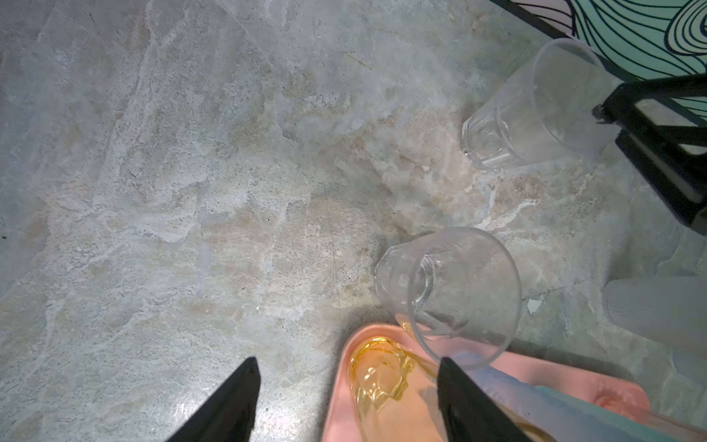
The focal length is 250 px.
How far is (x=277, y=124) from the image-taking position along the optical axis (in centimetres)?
22.8

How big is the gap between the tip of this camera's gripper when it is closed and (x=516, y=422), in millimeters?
74

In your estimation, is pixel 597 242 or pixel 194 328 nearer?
pixel 194 328

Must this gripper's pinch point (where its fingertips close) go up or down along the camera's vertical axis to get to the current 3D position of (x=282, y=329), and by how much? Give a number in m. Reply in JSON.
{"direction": "down", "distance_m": 0.035}

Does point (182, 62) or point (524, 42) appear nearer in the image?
point (182, 62)

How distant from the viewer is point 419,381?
0.787 feet

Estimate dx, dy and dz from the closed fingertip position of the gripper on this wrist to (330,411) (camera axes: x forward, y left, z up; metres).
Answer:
(0.116, 0.016, -0.098)

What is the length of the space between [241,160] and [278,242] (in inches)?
2.97

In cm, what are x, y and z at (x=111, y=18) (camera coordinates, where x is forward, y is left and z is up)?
(20.3, 19.4, 15.8)

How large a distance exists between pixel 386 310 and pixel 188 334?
0.17 meters

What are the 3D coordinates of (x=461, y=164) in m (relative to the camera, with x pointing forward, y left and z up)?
(0.271, -0.123, 0.062)

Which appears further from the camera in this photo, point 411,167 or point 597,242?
point 597,242

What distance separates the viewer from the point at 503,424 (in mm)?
63

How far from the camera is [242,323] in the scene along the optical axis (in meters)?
0.21

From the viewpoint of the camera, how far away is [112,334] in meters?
0.19

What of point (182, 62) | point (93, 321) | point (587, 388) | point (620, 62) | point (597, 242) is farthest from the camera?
point (620, 62)

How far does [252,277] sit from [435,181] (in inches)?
7.88

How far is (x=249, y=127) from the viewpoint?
0.22 metres

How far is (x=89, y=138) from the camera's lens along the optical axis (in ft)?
0.64

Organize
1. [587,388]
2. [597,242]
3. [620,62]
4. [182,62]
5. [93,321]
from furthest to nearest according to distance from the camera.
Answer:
[620,62], [597,242], [587,388], [182,62], [93,321]

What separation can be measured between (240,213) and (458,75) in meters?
0.27

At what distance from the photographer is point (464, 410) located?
0.07m

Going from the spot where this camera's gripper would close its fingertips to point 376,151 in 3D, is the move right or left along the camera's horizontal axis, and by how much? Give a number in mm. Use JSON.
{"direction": "right", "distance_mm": 28}

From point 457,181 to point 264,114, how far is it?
20.5 cm

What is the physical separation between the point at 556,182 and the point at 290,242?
0.32 meters

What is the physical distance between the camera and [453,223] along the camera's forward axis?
264mm

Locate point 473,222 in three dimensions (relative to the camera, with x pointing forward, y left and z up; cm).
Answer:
(27.0, -13.6, 0.3)
